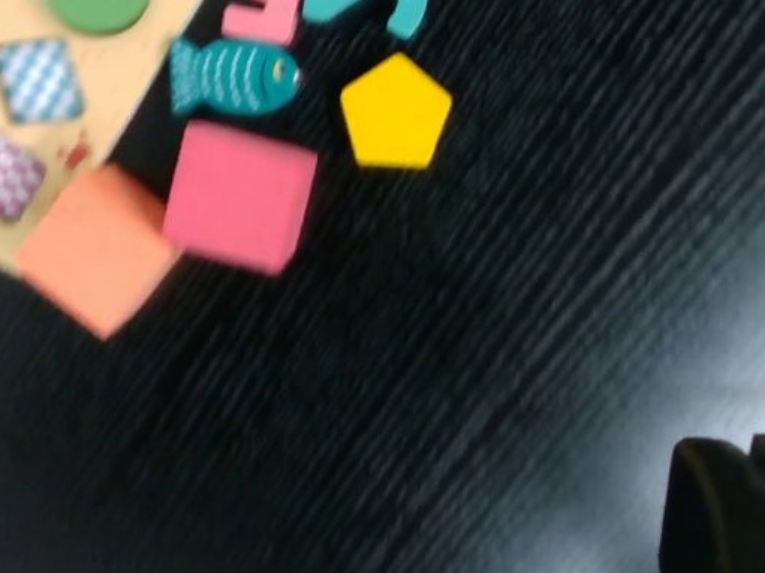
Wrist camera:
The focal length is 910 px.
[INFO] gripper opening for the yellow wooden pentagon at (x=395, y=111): 3.2 centimetres.
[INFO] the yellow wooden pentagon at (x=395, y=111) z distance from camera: 27.3 centimetres.
